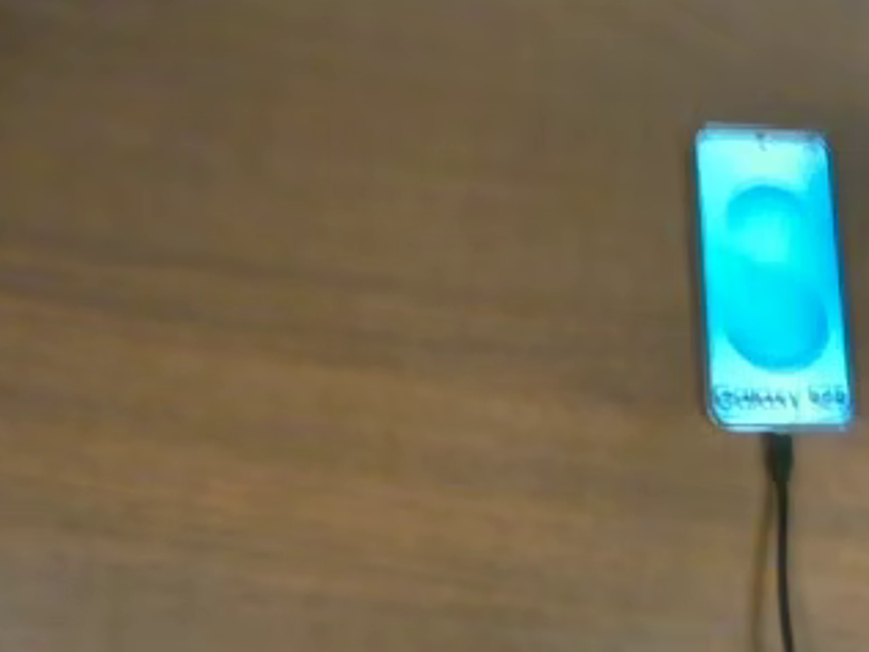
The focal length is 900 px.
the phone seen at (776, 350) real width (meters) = 0.07
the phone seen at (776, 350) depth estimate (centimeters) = 42
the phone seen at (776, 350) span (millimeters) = 150
